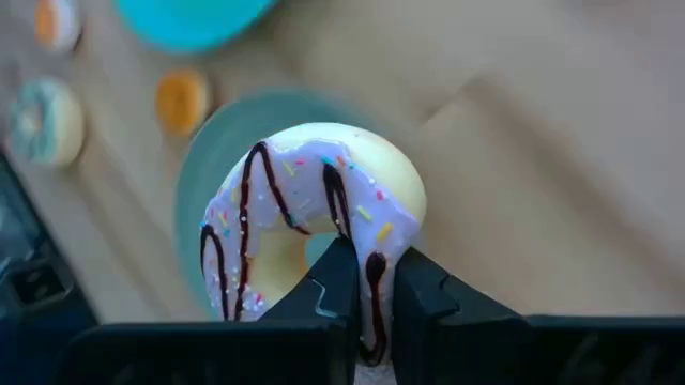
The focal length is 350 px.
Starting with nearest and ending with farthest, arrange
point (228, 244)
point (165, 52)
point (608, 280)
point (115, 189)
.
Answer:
point (228, 244) < point (608, 280) < point (165, 52) < point (115, 189)

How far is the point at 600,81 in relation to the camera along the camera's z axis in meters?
0.164

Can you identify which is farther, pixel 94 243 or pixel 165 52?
pixel 94 243

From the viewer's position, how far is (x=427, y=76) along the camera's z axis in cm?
19.8

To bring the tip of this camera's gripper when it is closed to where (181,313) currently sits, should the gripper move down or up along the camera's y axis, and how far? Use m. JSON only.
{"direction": "down", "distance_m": 0.088}

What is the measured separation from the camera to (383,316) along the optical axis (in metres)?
0.083

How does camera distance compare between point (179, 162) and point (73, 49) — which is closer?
point (179, 162)

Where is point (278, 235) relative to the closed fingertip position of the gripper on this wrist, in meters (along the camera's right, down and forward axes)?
(-0.030, -0.005, 0.001)

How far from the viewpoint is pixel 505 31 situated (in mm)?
179

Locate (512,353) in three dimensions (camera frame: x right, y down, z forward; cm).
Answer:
(1.9, 1.8, 3.8)

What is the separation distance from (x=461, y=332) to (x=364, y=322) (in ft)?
0.114

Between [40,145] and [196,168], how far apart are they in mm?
185

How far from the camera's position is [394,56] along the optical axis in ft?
0.670

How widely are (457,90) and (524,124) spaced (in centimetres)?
3.9

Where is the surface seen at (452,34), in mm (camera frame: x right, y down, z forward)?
(61, -87, 190)

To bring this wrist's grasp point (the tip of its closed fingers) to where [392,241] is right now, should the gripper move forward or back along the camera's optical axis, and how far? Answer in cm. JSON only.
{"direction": "back", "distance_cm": 2.9}

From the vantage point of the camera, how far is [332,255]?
0.283 feet

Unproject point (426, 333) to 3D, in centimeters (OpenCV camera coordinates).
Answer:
(1.5, 2.5, 6.2)

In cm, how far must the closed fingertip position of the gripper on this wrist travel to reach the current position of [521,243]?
11.5

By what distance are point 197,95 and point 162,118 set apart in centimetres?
3.9

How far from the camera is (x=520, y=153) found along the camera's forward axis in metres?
0.182

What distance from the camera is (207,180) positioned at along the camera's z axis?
267mm

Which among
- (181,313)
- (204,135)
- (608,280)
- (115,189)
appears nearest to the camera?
(608,280)

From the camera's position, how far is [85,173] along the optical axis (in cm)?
34.4

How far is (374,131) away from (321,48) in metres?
0.064

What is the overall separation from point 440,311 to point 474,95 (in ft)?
0.516

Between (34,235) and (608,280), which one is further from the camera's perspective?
(34,235)
